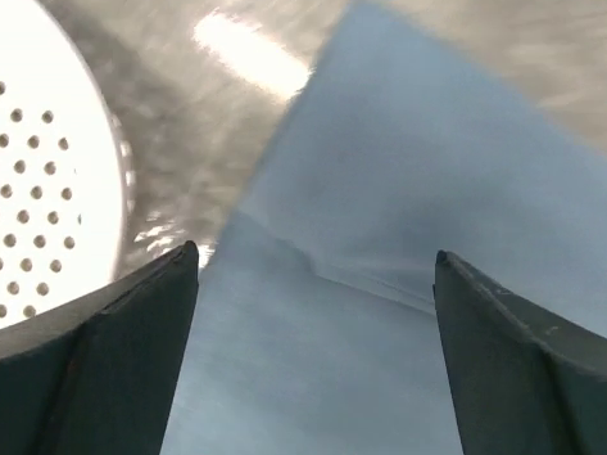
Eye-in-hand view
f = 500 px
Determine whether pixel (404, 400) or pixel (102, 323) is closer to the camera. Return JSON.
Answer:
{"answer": "pixel (102, 323)"}
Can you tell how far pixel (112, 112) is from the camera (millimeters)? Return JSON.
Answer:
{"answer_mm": 212}
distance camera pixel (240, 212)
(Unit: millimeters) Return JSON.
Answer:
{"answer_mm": 219}
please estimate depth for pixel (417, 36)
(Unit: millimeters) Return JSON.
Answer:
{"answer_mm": 203}
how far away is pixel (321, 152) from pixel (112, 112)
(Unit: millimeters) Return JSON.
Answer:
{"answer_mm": 89}
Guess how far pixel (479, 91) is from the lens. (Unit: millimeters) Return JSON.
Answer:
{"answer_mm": 207}
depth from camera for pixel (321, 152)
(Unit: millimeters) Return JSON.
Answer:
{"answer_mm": 214}
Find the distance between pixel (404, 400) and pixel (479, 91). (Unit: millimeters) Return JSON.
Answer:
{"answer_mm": 144}
